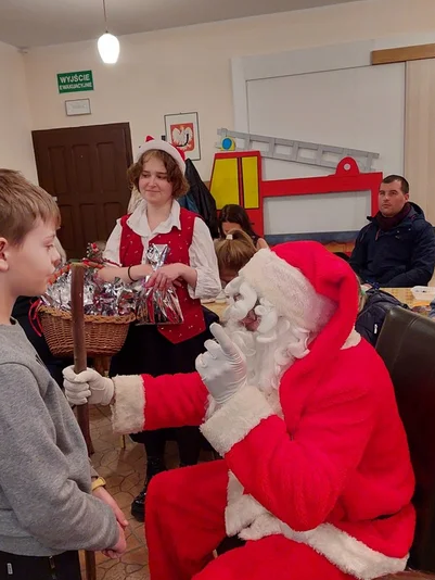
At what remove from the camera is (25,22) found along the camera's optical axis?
4604 mm

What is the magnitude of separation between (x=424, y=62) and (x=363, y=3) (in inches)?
31.8

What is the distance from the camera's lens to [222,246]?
282 centimetres

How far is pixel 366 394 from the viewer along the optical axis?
3.47ft

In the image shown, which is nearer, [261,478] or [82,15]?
[261,478]

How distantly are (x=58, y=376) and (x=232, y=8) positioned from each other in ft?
12.8

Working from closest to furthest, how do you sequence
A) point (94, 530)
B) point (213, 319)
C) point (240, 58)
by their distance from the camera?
point (94, 530) < point (213, 319) < point (240, 58)

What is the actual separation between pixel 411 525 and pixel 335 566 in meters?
0.21

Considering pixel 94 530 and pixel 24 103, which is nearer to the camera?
pixel 94 530

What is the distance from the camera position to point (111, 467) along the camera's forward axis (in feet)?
8.64

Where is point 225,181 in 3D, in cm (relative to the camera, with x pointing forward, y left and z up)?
(520, -8, 114)

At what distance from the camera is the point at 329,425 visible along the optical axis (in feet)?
3.39

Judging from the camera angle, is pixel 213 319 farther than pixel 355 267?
No

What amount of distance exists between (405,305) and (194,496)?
1608mm

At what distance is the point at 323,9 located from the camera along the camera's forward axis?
4858 millimetres

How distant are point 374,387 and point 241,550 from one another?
49 cm

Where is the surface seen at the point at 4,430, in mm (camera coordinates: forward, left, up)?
(858, 381, -252)

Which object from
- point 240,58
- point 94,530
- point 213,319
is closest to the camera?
point 94,530

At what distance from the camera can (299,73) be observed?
4.99m

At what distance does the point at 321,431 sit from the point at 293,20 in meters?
4.92

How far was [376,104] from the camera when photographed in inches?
194

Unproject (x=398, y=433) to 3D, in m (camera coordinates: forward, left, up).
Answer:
(1.13, -0.42, -0.33)

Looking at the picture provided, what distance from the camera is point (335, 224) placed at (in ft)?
17.1
